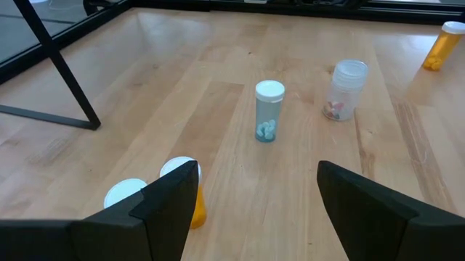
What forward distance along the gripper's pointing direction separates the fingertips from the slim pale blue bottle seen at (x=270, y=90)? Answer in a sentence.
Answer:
Ignoring sideways offset, the slim pale blue bottle seen at (x=270, y=90) is ahead of the fingertips along the approach axis by 115 millimeters.
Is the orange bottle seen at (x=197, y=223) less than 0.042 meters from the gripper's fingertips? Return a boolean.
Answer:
False
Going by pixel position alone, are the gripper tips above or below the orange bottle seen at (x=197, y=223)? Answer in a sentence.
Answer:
In the image, the gripper tips are above the orange bottle seen at (x=197, y=223).
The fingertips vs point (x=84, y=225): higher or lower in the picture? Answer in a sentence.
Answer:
The fingertips are higher in the picture.
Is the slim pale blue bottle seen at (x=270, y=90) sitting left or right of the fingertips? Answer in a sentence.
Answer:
To center on the slim pale blue bottle seen at (x=270, y=90), the arm must translate right.
